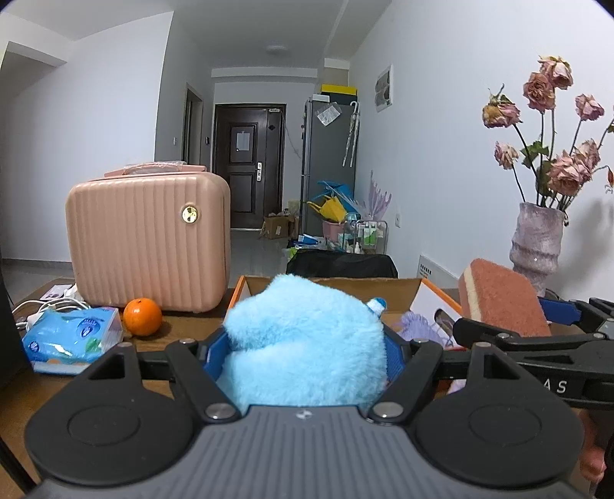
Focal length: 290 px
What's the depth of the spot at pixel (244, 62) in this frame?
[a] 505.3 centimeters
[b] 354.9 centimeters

[b] 354.9 centimeters

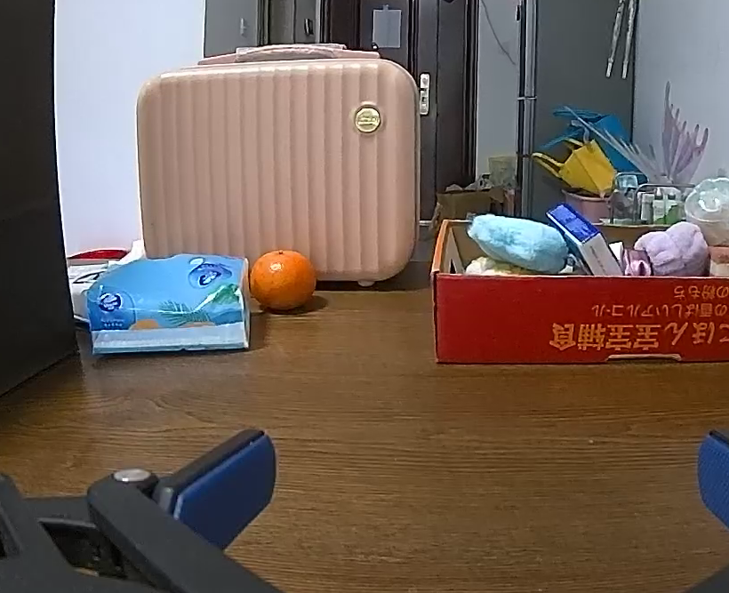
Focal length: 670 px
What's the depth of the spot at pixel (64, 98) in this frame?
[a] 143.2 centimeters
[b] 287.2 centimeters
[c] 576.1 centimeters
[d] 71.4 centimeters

[b] 287.2 centimeters

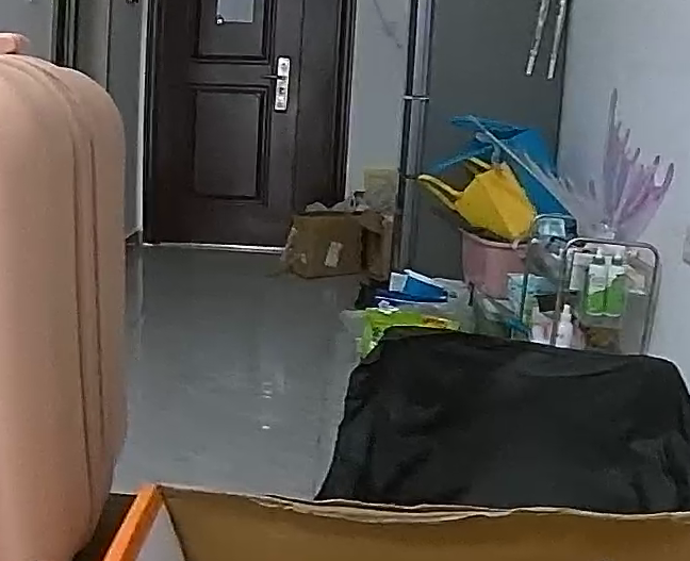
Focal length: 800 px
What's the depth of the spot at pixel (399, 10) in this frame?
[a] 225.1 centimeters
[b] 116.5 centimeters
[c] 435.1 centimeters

[c] 435.1 centimeters

